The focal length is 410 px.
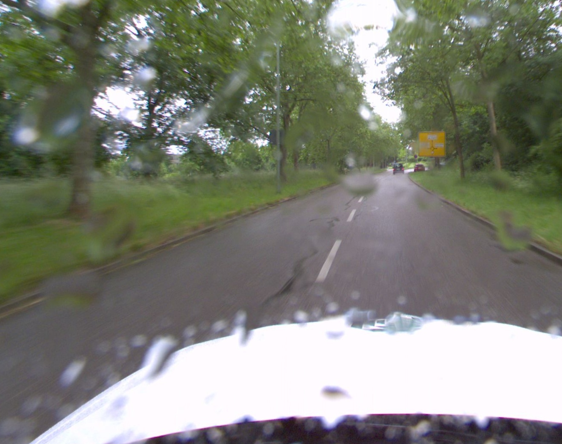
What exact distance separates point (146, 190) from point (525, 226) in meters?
13.1

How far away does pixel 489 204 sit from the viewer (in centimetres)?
1183

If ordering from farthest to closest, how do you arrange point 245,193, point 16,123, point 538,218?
1. point 16,123
2. point 245,193
3. point 538,218

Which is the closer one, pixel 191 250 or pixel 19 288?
pixel 19 288

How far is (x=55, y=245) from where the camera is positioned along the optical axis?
8.40 m

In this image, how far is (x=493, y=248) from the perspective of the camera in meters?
7.15

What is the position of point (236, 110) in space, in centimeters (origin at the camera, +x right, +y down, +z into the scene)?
(-224, -600, 2301)

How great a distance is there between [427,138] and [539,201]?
29.7m

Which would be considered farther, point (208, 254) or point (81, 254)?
point (208, 254)

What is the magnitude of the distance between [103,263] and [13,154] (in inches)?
1033

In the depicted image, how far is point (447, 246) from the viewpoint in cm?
746

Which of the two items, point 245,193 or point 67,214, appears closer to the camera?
point 67,214

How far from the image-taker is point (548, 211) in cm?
933

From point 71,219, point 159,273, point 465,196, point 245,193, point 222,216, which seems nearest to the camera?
point 159,273

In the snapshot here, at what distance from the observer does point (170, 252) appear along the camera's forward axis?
9.07 m

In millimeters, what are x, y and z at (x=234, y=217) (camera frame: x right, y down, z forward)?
(-1265, -170, 13424)

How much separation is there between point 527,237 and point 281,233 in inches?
216

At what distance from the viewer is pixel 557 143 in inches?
422

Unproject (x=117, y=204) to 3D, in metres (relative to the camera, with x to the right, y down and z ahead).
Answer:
(-4.72, -0.64, 14.22)

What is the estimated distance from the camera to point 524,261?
5.88 metres

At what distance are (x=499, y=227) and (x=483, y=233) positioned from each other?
56 cm

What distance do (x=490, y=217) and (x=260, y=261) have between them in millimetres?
6242

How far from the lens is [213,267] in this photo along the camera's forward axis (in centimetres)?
708
